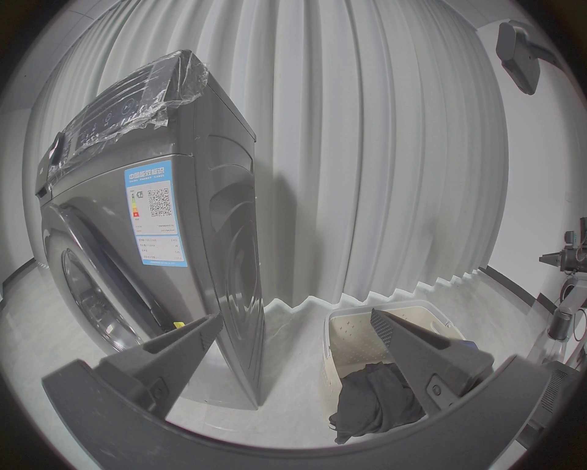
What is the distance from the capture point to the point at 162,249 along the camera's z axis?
0.14 m

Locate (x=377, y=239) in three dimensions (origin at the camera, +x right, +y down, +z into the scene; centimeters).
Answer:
(41.6, 2.5, 72.7)

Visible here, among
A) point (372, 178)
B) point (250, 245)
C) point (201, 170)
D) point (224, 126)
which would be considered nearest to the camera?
point (201, 170)

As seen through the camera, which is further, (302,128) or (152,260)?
(302,128)

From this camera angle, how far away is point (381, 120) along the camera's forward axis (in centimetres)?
56.3

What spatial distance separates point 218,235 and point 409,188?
2.859 feet

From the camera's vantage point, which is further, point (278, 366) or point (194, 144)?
point (278, 366)

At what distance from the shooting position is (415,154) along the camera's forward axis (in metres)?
0.61

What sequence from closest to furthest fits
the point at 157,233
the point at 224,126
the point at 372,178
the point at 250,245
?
the point at 157,233 < the point at 224,126 < the point at 250,245 < the point at 372,178

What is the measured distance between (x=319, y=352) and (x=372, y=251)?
0.54 metres

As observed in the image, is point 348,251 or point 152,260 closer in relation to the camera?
point 152,260

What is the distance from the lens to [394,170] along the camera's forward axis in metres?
0.69

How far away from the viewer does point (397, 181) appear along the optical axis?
0.70m

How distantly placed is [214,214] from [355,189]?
59.7 centimetres

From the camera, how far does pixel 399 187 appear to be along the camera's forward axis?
706 millimetres

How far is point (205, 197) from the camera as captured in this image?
17.2cm

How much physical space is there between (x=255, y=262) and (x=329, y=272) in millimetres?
459

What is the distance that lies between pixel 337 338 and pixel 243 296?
33.4 centimetres

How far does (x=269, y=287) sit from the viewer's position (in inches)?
31.80

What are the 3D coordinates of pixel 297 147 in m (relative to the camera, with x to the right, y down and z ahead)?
(0.018, -0.338, 0.570)

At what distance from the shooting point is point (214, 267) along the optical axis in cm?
19.5

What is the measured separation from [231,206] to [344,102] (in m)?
0.66

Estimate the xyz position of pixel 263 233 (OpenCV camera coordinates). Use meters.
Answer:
(-0.129, -0.008, 0.702)
